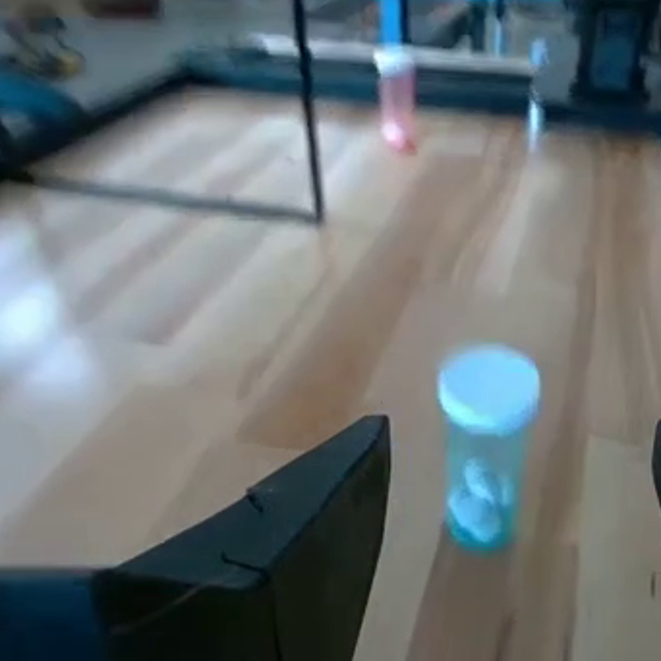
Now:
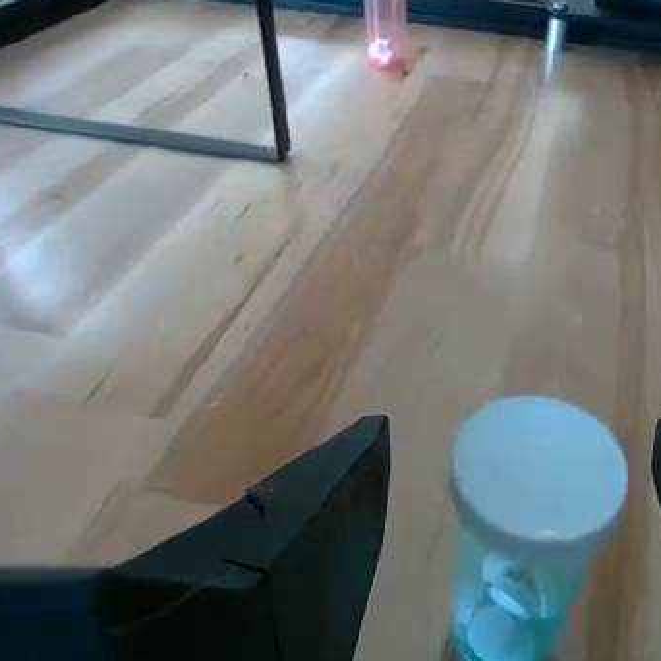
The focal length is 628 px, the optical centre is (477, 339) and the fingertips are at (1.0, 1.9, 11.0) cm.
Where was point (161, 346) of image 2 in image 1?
[235, 355]
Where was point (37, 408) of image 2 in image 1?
[152, 395]
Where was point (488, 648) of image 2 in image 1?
[467, 518]
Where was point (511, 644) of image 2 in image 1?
[483, 517]
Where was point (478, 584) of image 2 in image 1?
[461, 485]
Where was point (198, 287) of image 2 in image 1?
[259, 314]
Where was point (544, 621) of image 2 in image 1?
[505, 506]
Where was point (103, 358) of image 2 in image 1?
[194, 361]
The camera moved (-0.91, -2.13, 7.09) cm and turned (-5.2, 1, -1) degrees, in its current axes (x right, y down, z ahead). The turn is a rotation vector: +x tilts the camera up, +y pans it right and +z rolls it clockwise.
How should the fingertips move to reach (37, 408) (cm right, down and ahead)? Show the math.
Match in image 1: (152, 395)
Lens distortion: small
Without the rotation = (152, 395) rotated by (5.2, -1, 1) degrees = (139, 332)
Parallax in x = 139 - 37 = 102 px
Pixels from centre = 139 - 477 = -338 px
Depth = (focal length * move right - pixels from centre * move ahead) / parallax = (628 * (-0.91) - (-338) * 7.09) / 102 = (-571.48 - (-2396.42)) / 102 = 1824.94 / 102 = 17.9 cm
Right of the camera ~ -12.7 cm
Down from the camera ~ 2.0 cm
Offset = (right, down, depth) - fingertips = (-12.7, 2.0, 17.9) - (1.0, 1.9, 11.0) = (-13.7, 0.1, 6.9) cm
Between the fingers? no
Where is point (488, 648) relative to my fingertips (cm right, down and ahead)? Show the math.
Match in image 1: (467, 518)
Lens distortion: small
Without the rotation = (467, 518) rotated by (5.2, -1, 1) degrees = (454, 458)
Parallax in y = 458 - 648 = -190 px
Pixels from centre = 458 - 339 = 119 px
Depth = (focal length * move down - pixels from centre * move ahead) / parallax = (628 * (-2.13) - 119 * 7.09) / (-190) = (-1337.64 - 843.71) / (-190) = -2181.35 / (-190) = 11.5 cm
Right of the camera = (x - centre x) * depth / focal length = (488 - 477) * 11.5 / 628 = 0.2 cm
Down from the camera = (y - centre y) * depth / focal length = (648 - 339) * 11.5 / 628 = 5.7 cm
Offset = (right, down, depth) - fingertips = (0.2, 5.7, 11.5) - (1.0, 1.9, 11.0) = (-0.8, 3.8, 0.5) cm
Between the fingers? no
